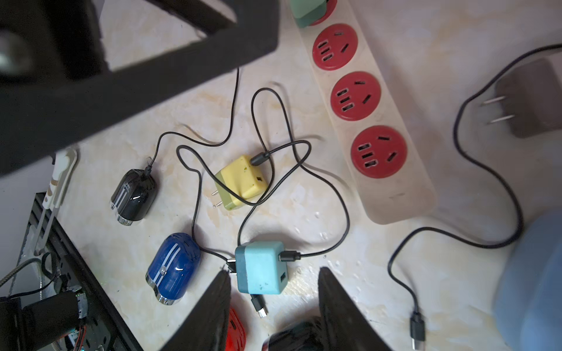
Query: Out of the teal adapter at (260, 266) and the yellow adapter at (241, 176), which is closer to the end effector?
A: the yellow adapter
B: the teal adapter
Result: B
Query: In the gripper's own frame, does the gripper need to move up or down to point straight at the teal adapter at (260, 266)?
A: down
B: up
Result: A
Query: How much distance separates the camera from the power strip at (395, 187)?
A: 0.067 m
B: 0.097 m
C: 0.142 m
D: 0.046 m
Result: C
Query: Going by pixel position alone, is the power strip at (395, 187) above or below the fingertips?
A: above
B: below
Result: A
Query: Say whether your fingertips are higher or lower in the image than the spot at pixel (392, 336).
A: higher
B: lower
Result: A
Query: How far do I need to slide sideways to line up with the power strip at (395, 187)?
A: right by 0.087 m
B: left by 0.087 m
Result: A
